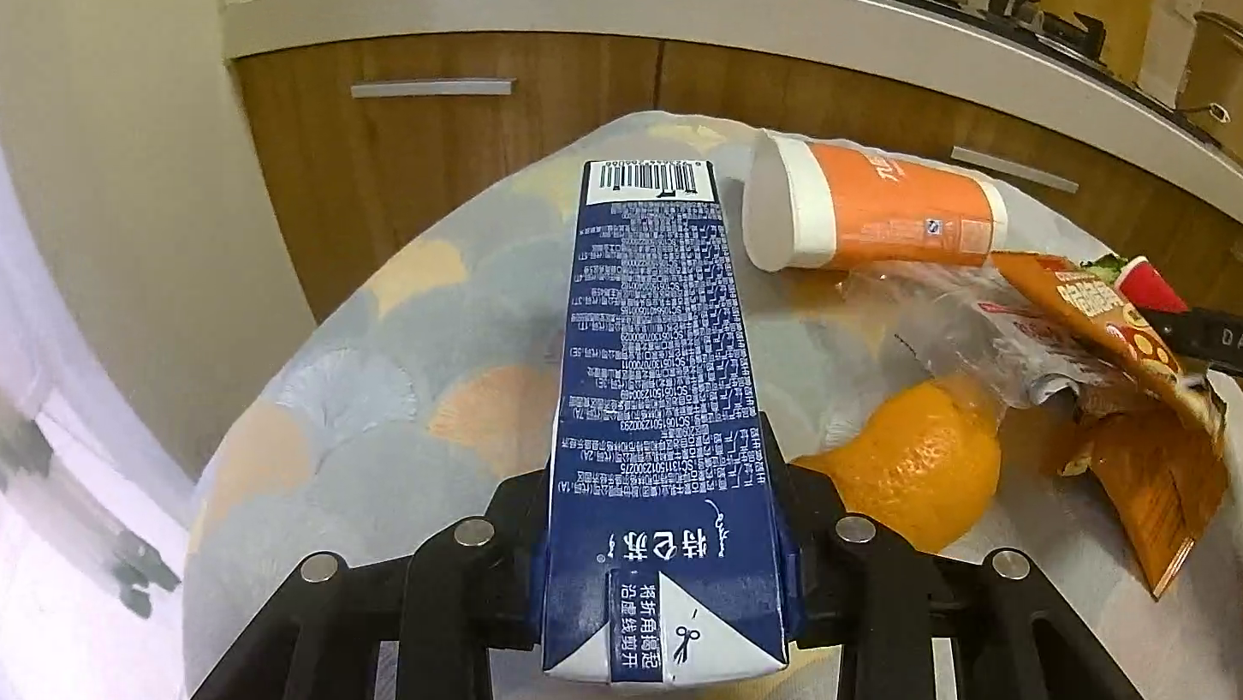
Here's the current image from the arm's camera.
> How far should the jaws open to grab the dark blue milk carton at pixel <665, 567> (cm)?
3.6 cm
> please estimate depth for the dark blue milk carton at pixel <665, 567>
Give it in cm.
7.3 cm
